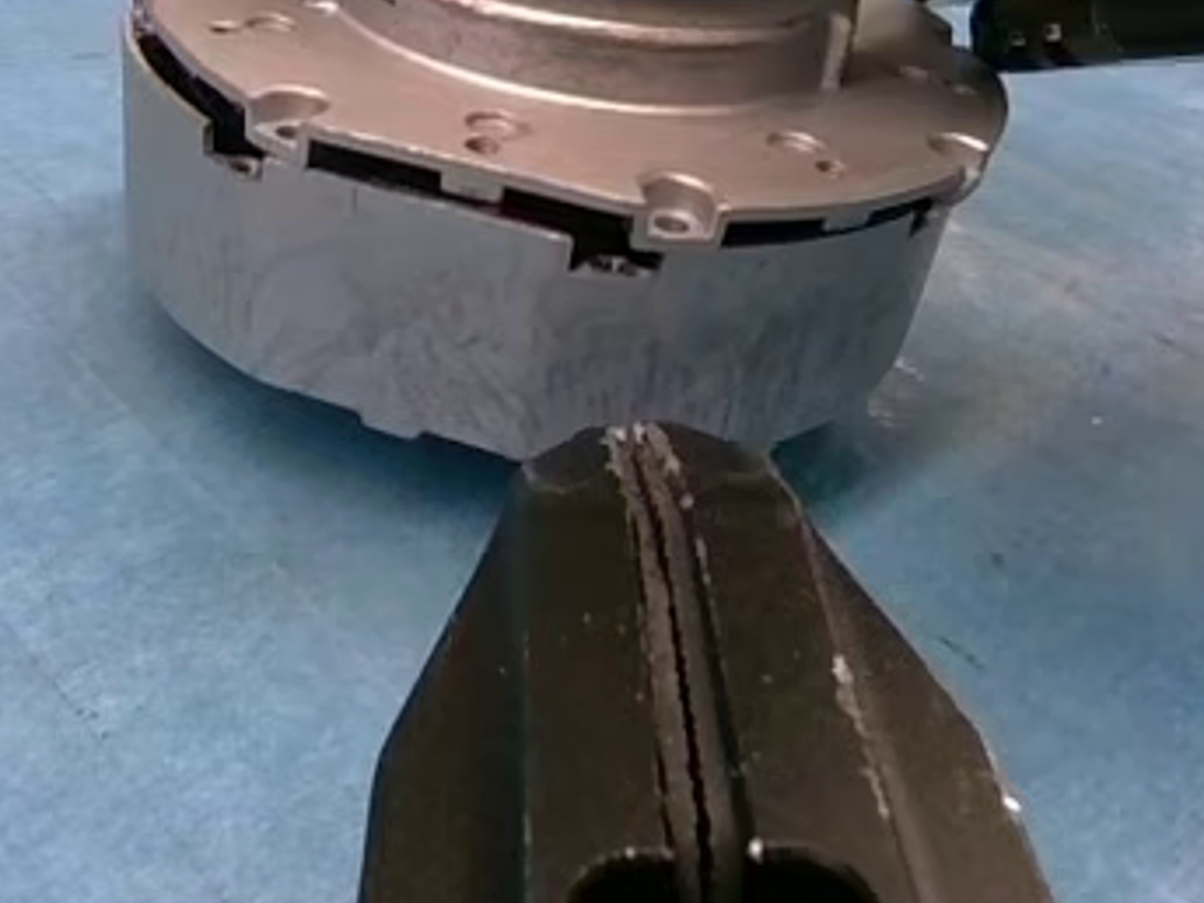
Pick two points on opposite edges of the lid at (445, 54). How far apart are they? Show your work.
Real span ~ 8.3 cm
Opposite edges: (139, 16), (1001, 124)
Apparent span = sqrt((1001 - 139)**2 + (124 - 16)**2) = 869 px
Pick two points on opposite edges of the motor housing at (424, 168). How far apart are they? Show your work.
Real span ~ 7.7 cm
Opposite edges: (122, 129), (938, 235)
Apparent span = sqrt((938 - 122)**2 + (235 - 129)**2) = 823 px
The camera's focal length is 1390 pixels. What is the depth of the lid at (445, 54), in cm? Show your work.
Distance from the camera = focal length * real span / apparent span = 1390 * 8.3 / 869 = 13.3 cm
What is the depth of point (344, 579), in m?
0.121
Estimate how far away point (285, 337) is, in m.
0.128
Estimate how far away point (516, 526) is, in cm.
8.2
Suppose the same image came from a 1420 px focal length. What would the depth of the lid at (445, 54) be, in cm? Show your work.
Distance from the camera = focal length * real span / apparent span = 1420 * 8.3 / 869 = 13.6 cm
